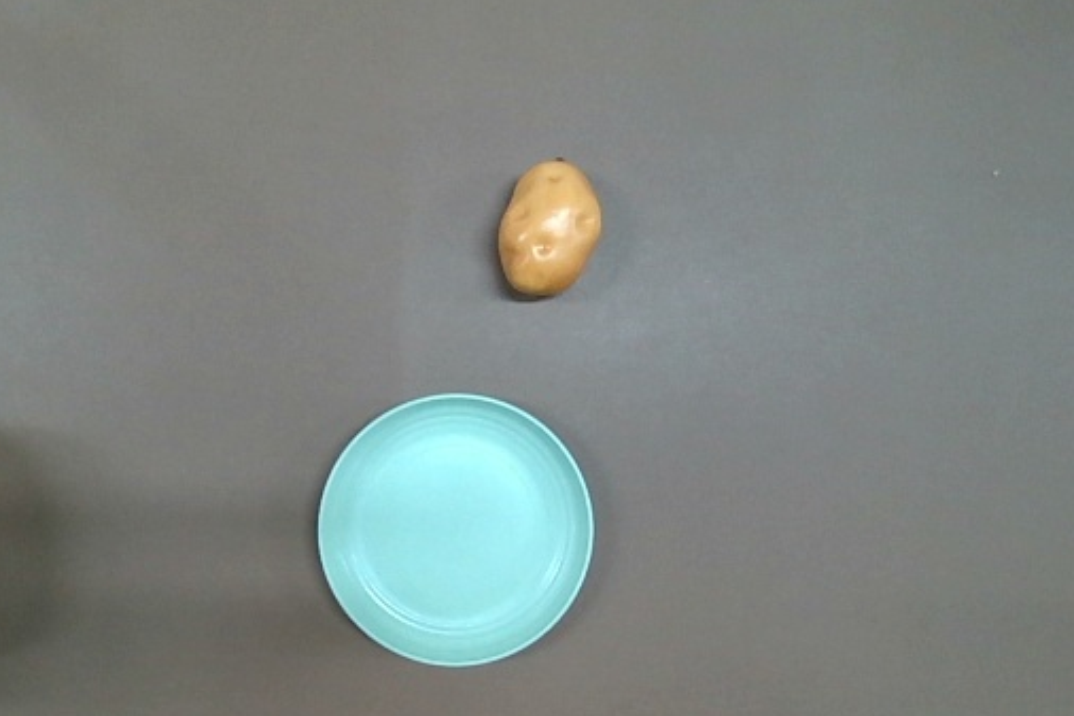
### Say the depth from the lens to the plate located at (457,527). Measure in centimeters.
Roughly 61 centimeters.

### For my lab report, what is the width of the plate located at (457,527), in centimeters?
About 20 centimeters across.

